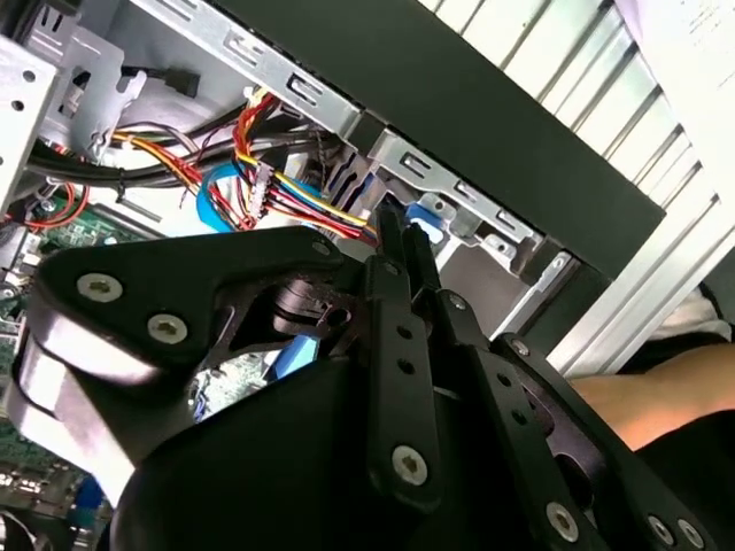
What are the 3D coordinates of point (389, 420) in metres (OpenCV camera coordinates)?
(0.004, 0.023, 0.070)

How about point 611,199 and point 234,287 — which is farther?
point 611,199

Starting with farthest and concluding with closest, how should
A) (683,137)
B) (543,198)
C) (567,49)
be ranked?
(683,137), (567,49), (543,198)

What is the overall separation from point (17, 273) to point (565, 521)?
341mm

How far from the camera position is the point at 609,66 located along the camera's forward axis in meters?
0.337

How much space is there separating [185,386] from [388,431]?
33mm

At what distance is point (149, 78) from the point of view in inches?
11.17

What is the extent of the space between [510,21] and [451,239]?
0.208m

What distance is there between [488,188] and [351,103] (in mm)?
59

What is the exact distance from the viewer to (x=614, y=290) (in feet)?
1.387

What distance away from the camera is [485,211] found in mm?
178

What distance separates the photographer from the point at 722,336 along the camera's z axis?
2.468 ft

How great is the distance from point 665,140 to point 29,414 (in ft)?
1.450

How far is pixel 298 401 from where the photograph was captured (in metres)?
0.076

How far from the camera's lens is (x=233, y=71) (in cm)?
29.2

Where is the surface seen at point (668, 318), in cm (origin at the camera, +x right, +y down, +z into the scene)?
(50.3, 7.5, 74.7)

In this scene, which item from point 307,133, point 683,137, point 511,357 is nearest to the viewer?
point 511,357

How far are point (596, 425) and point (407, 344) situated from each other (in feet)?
0.163

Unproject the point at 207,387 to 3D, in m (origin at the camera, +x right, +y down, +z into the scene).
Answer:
(-0.129, 0.093, 0.368)

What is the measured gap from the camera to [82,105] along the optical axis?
9.21 inches

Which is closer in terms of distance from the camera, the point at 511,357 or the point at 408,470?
the point at 408,470

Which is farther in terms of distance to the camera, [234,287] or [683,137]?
[683,137]

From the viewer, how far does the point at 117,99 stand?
235mm
